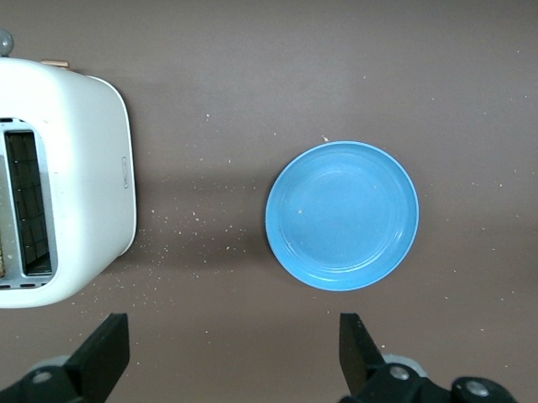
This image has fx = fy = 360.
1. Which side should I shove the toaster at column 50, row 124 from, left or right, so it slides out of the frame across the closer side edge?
Right
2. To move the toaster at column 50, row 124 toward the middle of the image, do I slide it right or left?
Right
